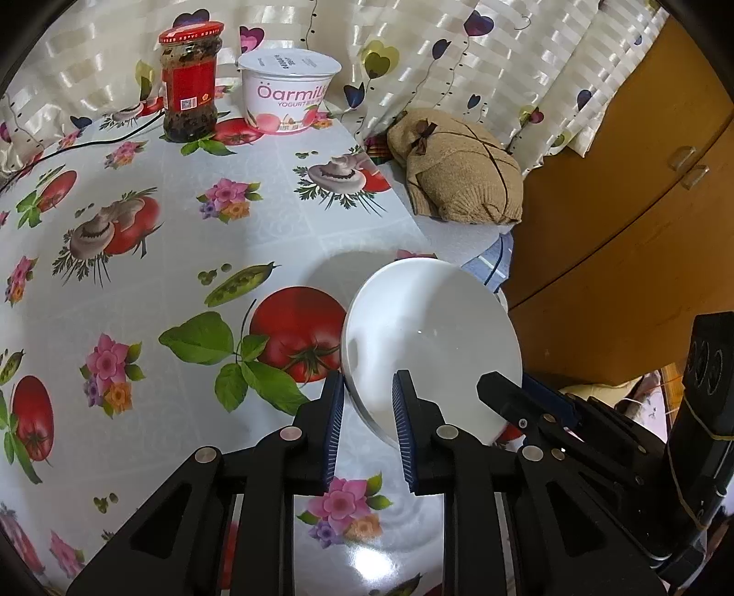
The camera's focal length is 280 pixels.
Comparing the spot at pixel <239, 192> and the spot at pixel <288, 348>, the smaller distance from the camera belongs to the spot at pixel <288, 348>.
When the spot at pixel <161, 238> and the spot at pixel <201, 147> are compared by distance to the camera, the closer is the spot at pixel <161, 238>.
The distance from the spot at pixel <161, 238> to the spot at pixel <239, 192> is 0.080 metres.
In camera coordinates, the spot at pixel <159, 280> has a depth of 0.164 metres.
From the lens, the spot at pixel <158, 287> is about 0.162 metres away.
